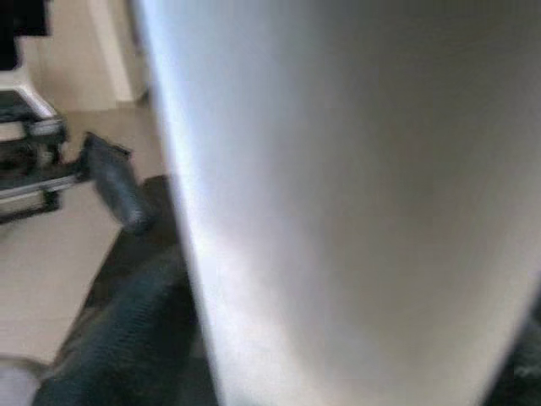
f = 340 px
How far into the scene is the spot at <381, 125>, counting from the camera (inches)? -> 2 inches
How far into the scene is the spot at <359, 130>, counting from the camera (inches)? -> 2 inches
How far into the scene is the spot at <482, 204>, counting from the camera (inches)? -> 2 inches
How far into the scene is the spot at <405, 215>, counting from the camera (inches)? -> 2 inches
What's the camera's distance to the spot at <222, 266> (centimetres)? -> 6 centimetres
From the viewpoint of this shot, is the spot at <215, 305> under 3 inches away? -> yes
